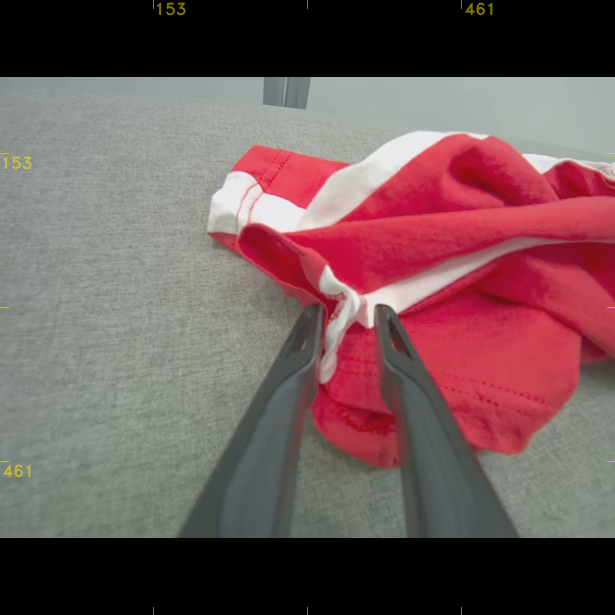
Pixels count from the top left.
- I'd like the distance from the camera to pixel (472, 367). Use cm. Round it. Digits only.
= 9
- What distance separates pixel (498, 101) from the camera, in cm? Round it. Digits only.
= 57
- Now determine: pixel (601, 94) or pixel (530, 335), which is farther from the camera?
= pixel (601, 94)
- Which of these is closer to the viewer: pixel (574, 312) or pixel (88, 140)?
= pixel (574, 312)
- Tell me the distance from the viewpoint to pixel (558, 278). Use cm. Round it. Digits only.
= 10
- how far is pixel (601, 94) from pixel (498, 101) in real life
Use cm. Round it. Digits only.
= 27
